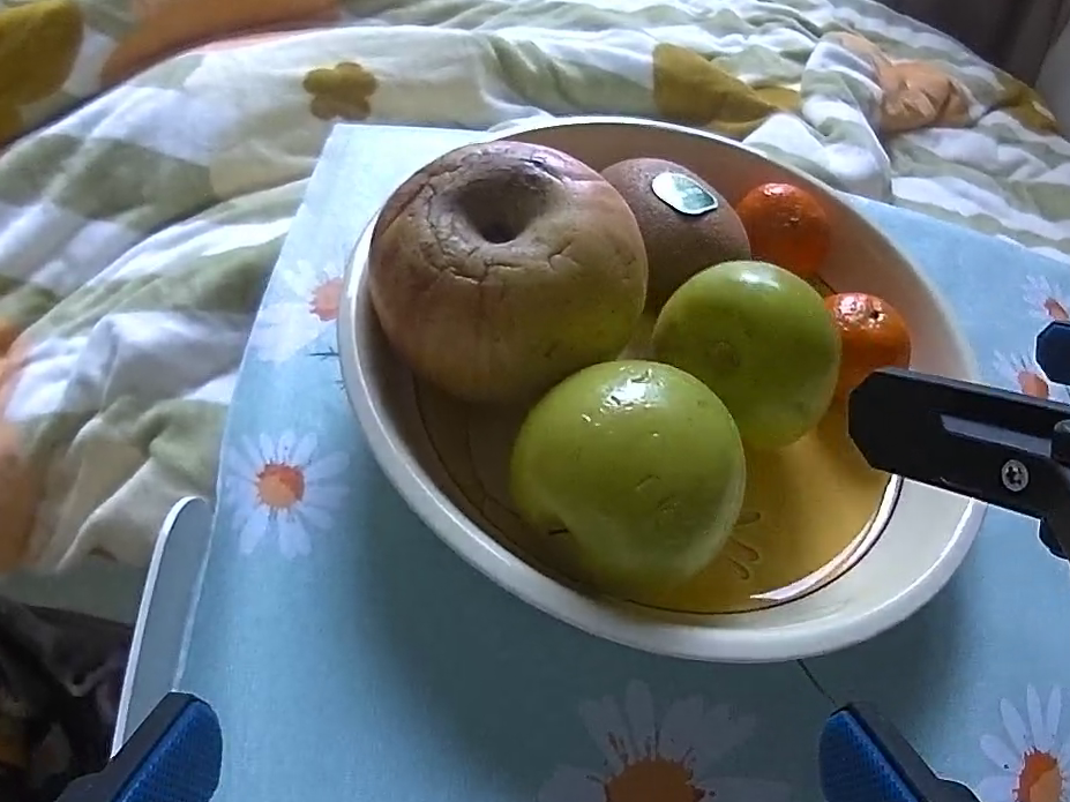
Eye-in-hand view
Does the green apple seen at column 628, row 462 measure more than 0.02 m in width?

Yes.

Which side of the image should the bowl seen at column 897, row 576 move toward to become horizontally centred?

left

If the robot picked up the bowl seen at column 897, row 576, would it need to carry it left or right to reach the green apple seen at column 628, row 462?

left

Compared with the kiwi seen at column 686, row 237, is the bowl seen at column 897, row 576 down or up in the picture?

down

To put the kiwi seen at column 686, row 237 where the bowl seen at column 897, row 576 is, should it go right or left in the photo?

right

